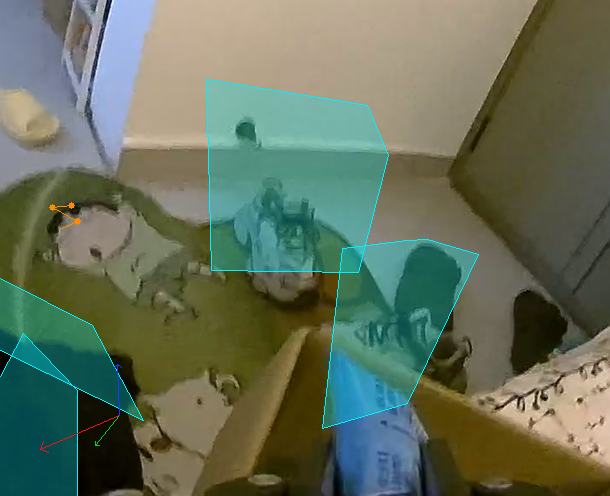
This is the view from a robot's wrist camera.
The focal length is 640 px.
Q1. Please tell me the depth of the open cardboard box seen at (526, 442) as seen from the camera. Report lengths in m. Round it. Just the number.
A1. 0.23

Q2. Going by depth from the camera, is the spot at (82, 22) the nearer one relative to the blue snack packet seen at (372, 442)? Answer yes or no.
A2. No.

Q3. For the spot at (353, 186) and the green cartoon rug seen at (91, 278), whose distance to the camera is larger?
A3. spot at (353, 186)

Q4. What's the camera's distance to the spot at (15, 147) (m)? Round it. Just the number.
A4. 1.15

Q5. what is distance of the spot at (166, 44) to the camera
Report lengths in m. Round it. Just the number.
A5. 1.08

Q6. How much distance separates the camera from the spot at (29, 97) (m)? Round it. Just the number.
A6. 1.20

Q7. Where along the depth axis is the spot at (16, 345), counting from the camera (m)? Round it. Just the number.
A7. 0.72

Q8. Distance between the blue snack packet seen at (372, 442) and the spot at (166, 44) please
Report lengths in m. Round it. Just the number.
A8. 1.07

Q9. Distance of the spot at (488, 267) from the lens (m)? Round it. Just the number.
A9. 1.39

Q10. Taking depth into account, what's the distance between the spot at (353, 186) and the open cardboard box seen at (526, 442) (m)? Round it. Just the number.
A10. 1.25

